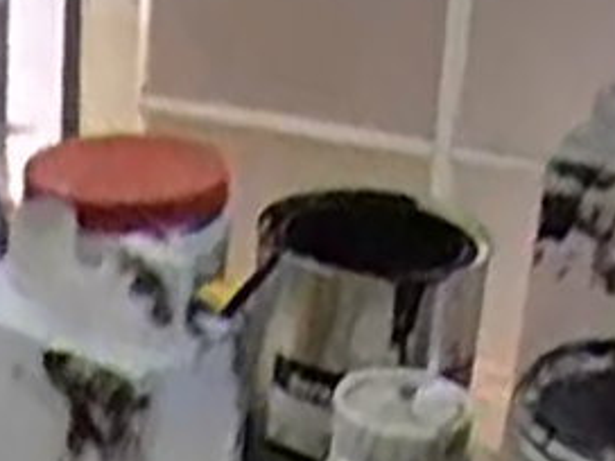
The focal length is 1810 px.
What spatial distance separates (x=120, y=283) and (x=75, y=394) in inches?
1.63

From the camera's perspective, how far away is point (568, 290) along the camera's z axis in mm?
834

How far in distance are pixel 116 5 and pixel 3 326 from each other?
6.099 ft

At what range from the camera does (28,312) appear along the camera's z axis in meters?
0.621

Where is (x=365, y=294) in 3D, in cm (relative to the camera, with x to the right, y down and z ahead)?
(2.6, 2.9, 82.8)

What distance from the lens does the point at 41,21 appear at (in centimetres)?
235.6

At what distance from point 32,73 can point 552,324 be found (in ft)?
5.254

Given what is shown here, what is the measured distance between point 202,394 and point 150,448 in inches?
1.17

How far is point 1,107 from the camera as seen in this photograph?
223.7cm

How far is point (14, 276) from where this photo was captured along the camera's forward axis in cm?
63.0

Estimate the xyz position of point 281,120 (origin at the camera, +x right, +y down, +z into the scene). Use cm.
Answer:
(-3.3, -13.9, 232.0)

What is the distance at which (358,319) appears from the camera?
0.838 metres

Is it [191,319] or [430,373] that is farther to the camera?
[430,373]

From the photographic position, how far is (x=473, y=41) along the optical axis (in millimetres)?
2327

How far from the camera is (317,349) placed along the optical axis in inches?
33.64

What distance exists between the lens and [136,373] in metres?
0.592

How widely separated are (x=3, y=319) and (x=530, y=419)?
0.727ft

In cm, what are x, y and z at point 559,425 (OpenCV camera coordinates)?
(9.8, 7.6, 70.8)

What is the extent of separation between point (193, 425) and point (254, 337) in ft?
0.777
